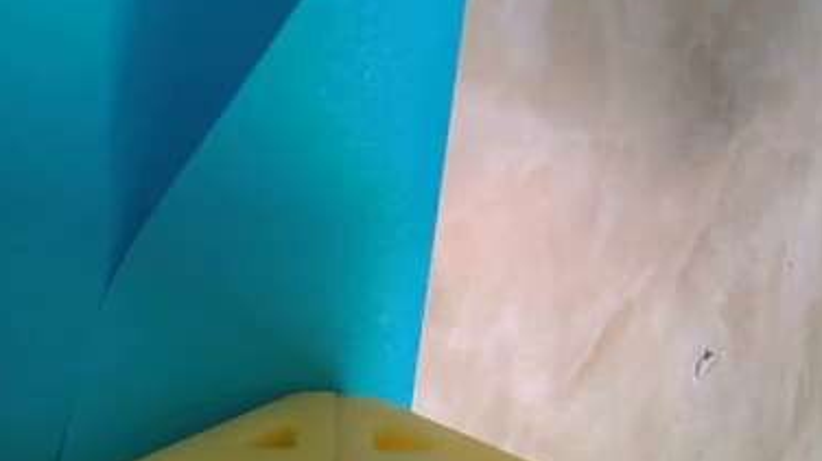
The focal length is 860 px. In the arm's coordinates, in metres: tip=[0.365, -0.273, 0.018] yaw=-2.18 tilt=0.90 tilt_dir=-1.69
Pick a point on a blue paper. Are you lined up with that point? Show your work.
Blue paper: pixel (136, 151)
Going straight down, the gripper lands at: (302, 425)
Offset right in the picture ≈ -0.021 m
Offset up in the picture ≈ 0.033 m
Picture right, in the arm's axes = (cos(yaw), sin(yaw)) = (cos(-2.18), sin(-2.18)) = (-0.572, -0.820)
Picture up, in the arm's axes = (-sin(yaw), cos(yaw)) = (0.820, -0.572)
Move = offset right × picture right + offset up × picture up = -0.021 × (-0.572, -0.820) + 0.033 × (0.820, -0.572) = (0.039, -0.002) m
New position = tip + move = (0.365, -0.273) + (0.039, -0.002) = (0.404, -0.275) m
Distance to move = √(0.039² + (-0.002)²) = 0.039 m
Lined up (within 0.02 m)? 0.039 ≥ 0.02, so no
